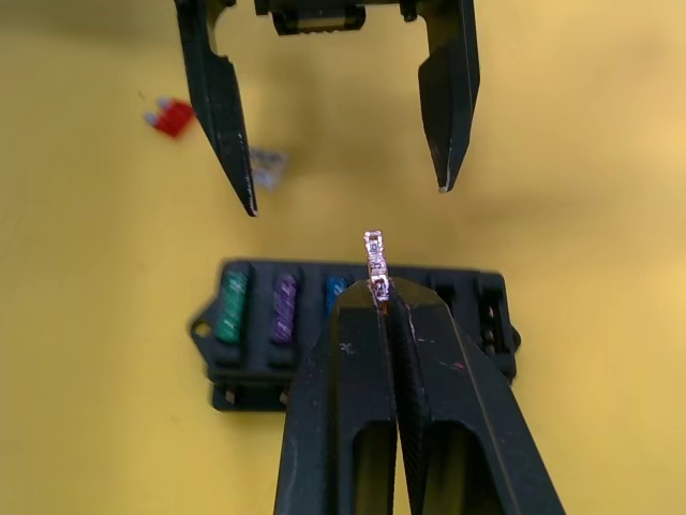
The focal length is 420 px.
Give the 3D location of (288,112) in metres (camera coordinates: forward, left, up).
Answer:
(0.191, 0.023, 0.062)

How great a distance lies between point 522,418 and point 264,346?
0.09m

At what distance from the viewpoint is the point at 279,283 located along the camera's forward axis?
136 millimetres

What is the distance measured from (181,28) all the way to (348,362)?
12.6 centimetres

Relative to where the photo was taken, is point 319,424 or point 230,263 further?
point 230,263

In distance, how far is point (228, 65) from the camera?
139 millimetres

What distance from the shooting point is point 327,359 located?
0.07m

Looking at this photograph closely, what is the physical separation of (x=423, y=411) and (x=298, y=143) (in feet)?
0.48

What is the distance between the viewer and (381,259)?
10.7cm

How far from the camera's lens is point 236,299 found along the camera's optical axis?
0.436 feet

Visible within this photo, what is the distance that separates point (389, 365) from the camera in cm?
6.5

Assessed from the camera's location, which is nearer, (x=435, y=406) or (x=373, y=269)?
(x=435, y=406)

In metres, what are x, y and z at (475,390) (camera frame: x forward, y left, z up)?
(0.063, -0.020, -0.021)

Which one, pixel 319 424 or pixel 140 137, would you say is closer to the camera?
pixel 319 424

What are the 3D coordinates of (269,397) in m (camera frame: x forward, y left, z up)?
(0.135, 0.023, -0.048)

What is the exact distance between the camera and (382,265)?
0.10 meters

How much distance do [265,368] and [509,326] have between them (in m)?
0.08

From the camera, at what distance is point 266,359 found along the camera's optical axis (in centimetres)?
12.8

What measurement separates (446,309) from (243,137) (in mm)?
94

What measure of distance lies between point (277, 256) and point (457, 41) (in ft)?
0.32

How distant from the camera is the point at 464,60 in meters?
0.14

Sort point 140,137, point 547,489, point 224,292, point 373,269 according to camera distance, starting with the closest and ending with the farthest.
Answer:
point 547,489 < point 373,269 < point 224,292 < point 140,137

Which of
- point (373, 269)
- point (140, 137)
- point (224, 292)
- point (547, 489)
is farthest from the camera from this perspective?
point (140, 137)
